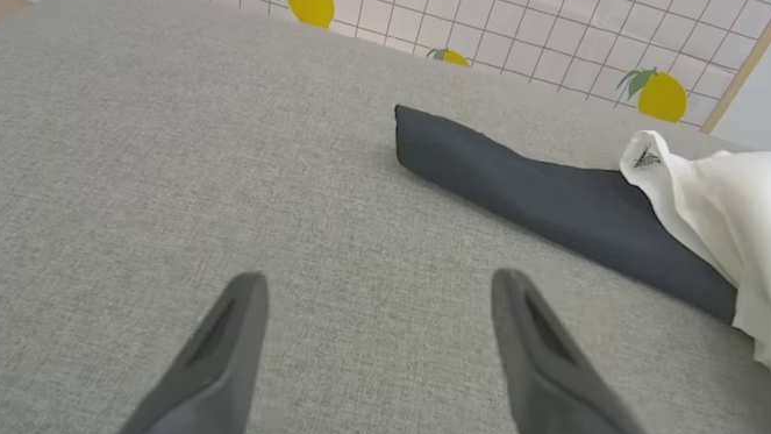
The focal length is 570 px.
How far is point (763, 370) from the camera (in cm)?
23.1
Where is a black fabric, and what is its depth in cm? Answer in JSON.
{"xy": [572, 204], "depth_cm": 26.8}
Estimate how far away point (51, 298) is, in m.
0.20
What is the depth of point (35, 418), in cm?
16.7
